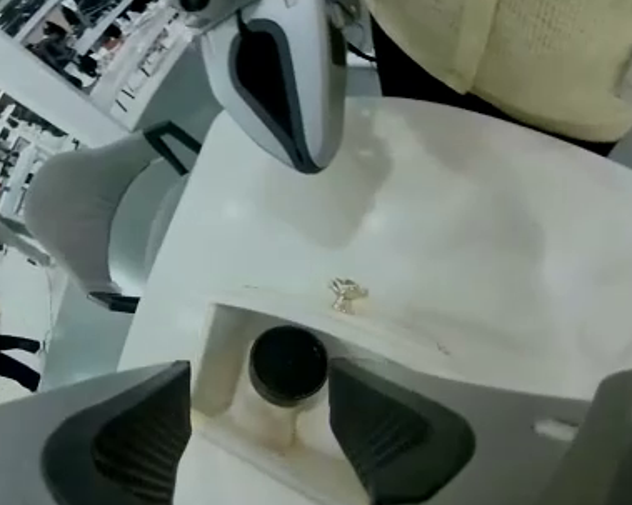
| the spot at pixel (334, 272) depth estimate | 20.2 centimetres. |
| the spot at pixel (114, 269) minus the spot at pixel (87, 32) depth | -55.2 centimetres. |
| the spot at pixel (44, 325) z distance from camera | 140.5 centimetres. |
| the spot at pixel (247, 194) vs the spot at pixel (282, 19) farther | The spot at pixel (247, 194). |
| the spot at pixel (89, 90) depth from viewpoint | 142.4 centimetres. |
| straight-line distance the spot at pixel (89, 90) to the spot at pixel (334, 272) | 277.1 centimetres. |
